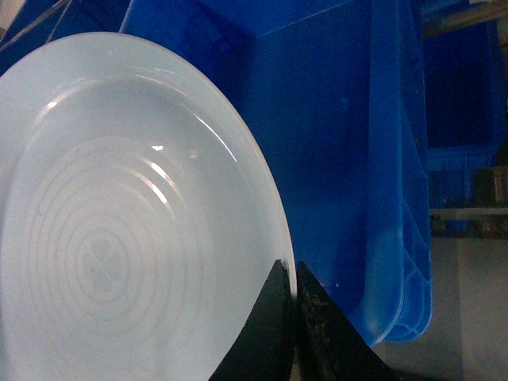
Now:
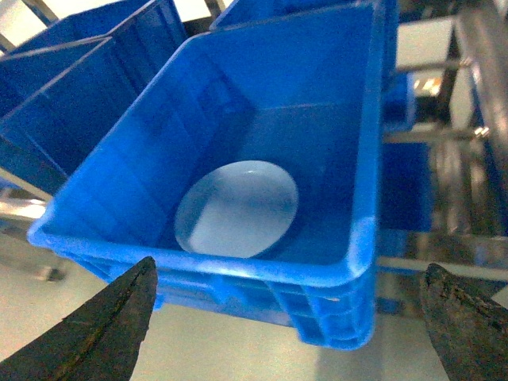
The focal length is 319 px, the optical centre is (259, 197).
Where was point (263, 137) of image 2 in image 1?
[267, 73]
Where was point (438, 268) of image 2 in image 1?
on the gripper
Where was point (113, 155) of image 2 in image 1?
hidden
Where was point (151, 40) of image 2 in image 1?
out of view
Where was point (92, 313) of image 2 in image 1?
on the gripper
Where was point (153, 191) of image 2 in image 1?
hidden
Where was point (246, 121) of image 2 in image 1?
[245, 57]
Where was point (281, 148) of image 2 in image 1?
[291, 83]
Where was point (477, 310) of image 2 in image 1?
on the gripper
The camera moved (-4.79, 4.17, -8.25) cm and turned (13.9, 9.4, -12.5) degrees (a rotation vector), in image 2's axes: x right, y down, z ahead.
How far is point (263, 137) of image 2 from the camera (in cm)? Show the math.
In image 1: (267, 73)
Lens distortion: small
Without the rotation = (267, 73) rotated by (-13.9, -9.4, 12.5) degrees = (233, 154)
Disparity in x = 233 - 263 = -30 px
Pixels from centre = 233 - 259 = -26 px
Depth = (focal length * move right - pixels from centre * move ahead) / disparity = (319 * (-4.79) - (-26) * (-8.25)) / (-30) = (-1528.01 - 214.5) / (-30) = -1742.51 / (-30) = 58.1 cm
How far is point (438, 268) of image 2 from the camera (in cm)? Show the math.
In image 1: it moves with the camera, so can't triangulate
Depth: about 9.3 cm
